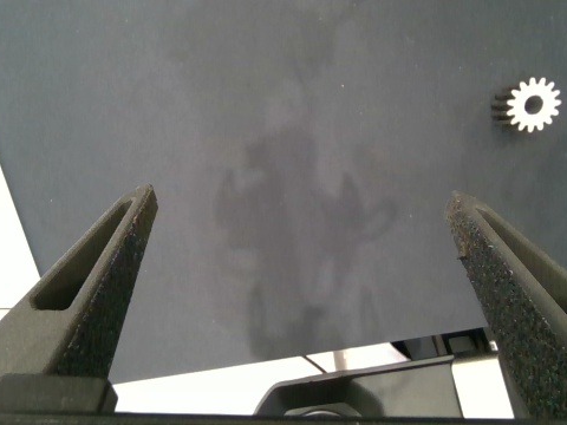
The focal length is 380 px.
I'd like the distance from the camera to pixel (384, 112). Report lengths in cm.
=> ~34.1cm.
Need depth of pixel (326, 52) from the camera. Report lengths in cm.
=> ~33.0cm.
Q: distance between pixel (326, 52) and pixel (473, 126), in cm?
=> ~14.5cm.
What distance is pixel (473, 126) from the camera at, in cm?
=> ~34.3cm.
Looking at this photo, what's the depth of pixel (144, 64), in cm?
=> ~32.9cm.
